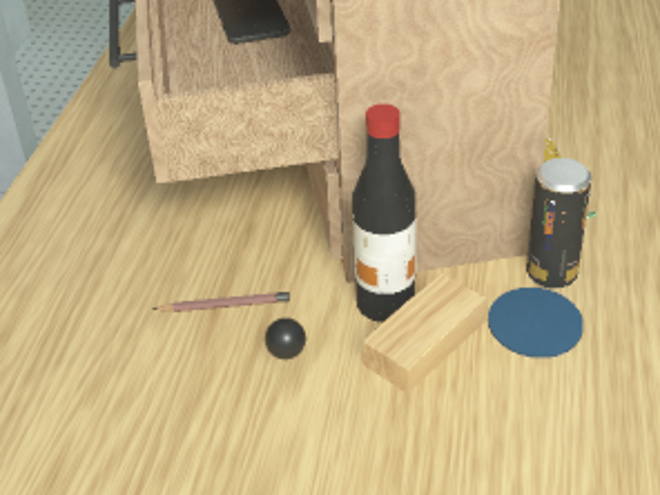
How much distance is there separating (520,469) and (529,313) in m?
0.183

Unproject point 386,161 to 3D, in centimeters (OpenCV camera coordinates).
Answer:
(5.1, -7.7, 88.6)

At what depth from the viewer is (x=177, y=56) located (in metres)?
1.122

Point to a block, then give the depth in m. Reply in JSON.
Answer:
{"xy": [424, 333], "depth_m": 0.939}

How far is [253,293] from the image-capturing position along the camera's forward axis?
1041mm

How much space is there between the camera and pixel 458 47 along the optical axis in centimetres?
88.0

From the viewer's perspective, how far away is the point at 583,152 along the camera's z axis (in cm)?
119.8

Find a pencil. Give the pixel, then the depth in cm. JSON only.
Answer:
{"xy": [226, 302], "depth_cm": 102.0}

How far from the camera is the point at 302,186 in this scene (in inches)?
46.16

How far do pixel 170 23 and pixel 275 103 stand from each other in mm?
334

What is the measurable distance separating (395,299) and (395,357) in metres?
0.080

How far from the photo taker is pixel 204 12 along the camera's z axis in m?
1.201

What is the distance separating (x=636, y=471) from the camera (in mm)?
857

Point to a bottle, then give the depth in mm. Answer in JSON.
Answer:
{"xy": [384, 221], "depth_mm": 914}

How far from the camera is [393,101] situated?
0.906 m

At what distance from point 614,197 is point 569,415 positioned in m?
0.327

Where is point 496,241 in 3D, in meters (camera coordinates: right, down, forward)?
(0.174, -0.006, 1.045)
